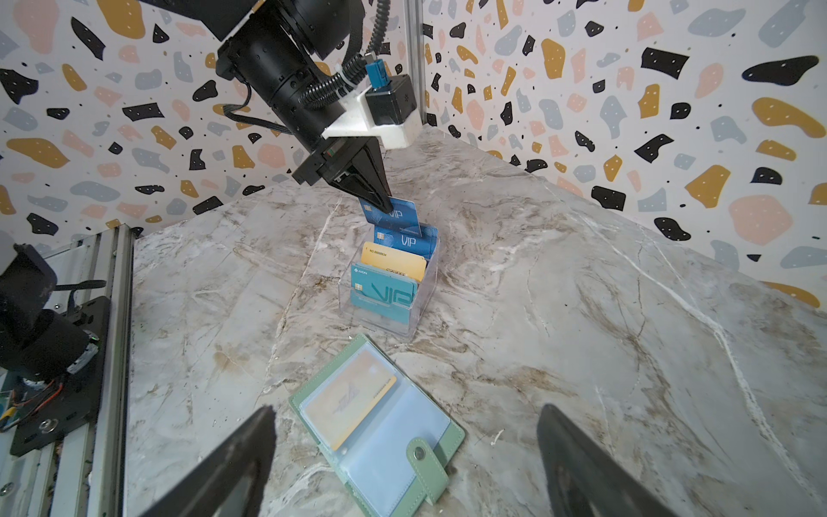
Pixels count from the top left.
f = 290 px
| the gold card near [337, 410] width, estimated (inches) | 2 |
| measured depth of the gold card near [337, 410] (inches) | 12 |
